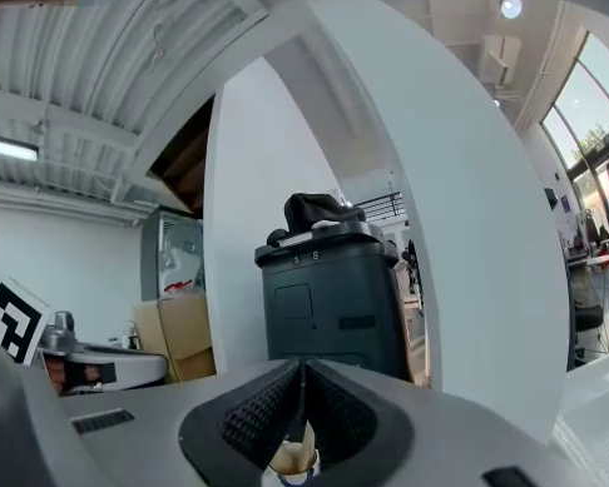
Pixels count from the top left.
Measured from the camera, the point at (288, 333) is 65.1cm away.
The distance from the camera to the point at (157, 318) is 63.9cm.
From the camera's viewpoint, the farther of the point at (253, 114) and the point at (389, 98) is the point at (253, 114).
